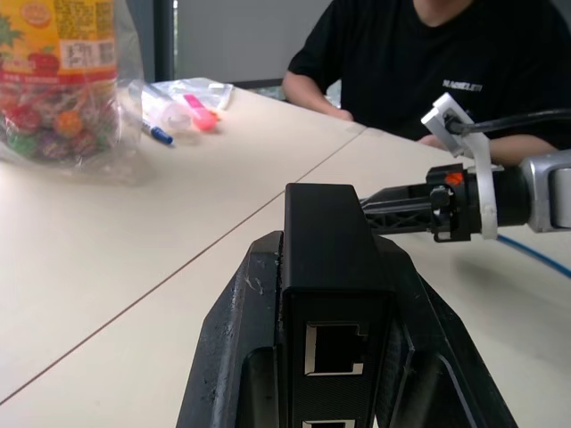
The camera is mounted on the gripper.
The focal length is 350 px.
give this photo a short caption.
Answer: gripper holding a black box over a table
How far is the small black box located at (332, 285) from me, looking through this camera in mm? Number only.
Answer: 60
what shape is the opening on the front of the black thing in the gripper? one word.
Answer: rectangular
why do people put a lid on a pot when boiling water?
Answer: it traps the heat so the water boils faster.
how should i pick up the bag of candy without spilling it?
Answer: hold the top of the bag closed and support it from underneath as you lift.
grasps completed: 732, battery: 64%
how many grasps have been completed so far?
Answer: 732 grasps have been completed.
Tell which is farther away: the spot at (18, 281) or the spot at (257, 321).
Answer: spot at (18, 281)
